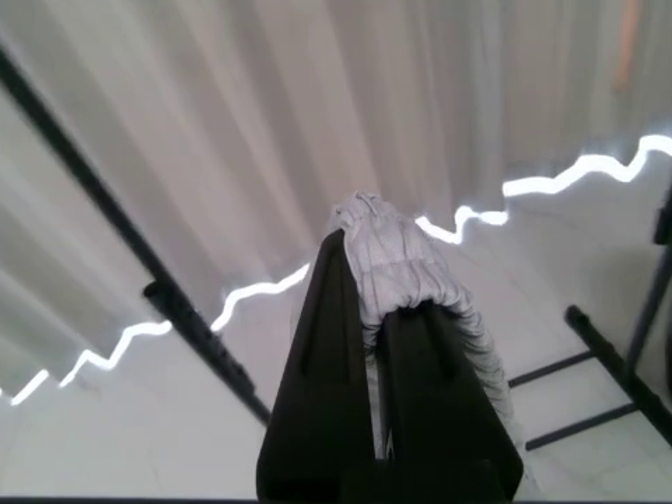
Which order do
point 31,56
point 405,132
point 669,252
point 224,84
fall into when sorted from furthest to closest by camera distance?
point 405,132
point 224,84
point 31,56
point 669,252

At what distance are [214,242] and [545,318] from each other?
0.949 meters

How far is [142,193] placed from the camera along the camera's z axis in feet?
3.905

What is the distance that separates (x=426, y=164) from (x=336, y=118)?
1.000 ft

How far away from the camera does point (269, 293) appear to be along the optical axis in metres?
1.514

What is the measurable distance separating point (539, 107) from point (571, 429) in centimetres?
86.4

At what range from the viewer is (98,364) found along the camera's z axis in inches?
58.08

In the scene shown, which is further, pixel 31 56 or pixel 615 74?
pixel 615 74

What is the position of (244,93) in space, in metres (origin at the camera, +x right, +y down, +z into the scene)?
(-0.223, -0.385, 1.095)

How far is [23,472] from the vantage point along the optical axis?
126.7 cm

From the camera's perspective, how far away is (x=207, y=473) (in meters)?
1.139

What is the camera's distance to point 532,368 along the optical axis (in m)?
1.121

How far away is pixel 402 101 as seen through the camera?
3.967 feet

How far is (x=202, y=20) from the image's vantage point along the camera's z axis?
966mm

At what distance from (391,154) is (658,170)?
864 mm

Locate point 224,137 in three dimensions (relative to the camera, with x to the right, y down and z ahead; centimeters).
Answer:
(-28.6, -29.3, 116.0)

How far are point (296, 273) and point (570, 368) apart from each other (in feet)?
2.713

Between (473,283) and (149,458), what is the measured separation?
1.024 meters

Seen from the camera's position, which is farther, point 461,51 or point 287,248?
point 287,248

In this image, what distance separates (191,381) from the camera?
1346 millimetres

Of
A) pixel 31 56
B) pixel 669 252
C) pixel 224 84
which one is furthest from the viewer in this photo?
pixel 224 84

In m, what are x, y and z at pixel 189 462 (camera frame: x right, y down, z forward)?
(-0.383, 0.551, 1.171)
